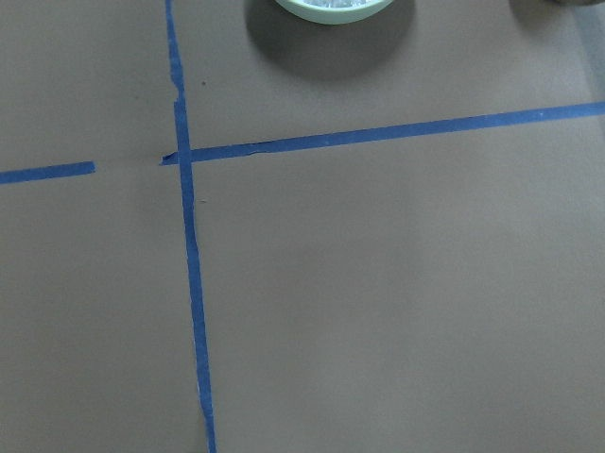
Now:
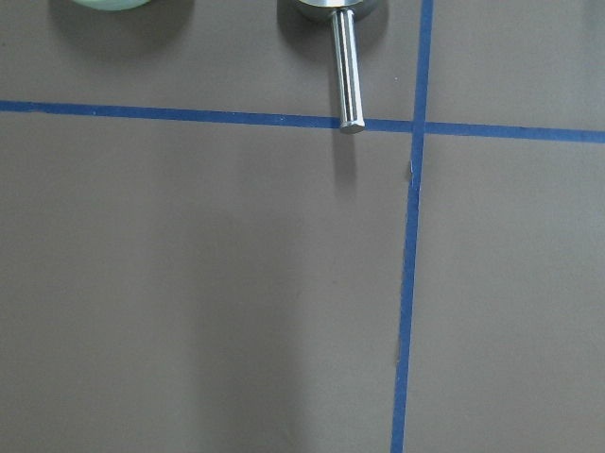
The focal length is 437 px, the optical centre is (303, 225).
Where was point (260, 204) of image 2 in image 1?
[538, 211]
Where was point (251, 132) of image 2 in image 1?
[511, 134]
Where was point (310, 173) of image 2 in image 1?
[585, 167]
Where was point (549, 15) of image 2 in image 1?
out of view
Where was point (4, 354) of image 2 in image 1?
[274, 440]
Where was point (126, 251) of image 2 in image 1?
[396, 292]
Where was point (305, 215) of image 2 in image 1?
[590, 214]
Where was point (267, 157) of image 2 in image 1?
[533, 158]
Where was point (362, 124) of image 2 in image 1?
out of view
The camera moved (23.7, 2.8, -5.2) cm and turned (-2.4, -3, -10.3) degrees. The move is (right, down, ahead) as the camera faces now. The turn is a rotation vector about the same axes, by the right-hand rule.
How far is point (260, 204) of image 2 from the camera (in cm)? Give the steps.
Same point in image 1: (538, 211)
Lens distortion: small
Without the rotation = (538, 211) rotated by (2.4, 3, 10.3) degrees = (569, 238)
Disparity in x = 569 − 260 = 309 px
Pixels from centre = 569 − 303 = 266 px
Depth = (focal length × move right − pixels from centre × move ahead) / disparity = (437 × 23.7 − 266 × (-5.2)) / 309 = (10356.9 − (-1383.2)) / 309 = 11740.1 / 309 = 38.0 cm
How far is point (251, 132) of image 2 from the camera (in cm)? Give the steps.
Same point in image 1: (511, 134)
Lens distortion: small
Without the rotation = (511, 134) rotated by (2.4, 3, 10.3) degrees = (557, 154)
Disparity in x = 557 − 251 = 306 px
Pixels from centre = 557 − 303 = 254 px
Depth = (focal length × move right − pixels from centre × move ahead) / disparity = (437 × 23.7 − 254 × (-5.2)) / 306 = (10356.9 − (-1320.8)) / 306 = 11677.7 / 306 = 38.2 cm
